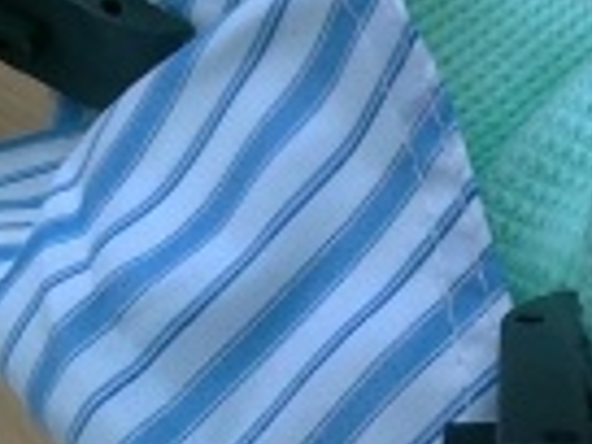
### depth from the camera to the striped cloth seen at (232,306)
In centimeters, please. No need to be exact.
11 centimeters.

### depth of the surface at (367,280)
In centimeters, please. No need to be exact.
10 centimeters.

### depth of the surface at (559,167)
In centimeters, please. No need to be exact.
10 centimeters.

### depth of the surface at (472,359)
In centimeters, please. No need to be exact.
9 centimeters.

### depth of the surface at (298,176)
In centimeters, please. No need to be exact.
11 centimeters.

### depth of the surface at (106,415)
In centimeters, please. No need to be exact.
11 centimeters.

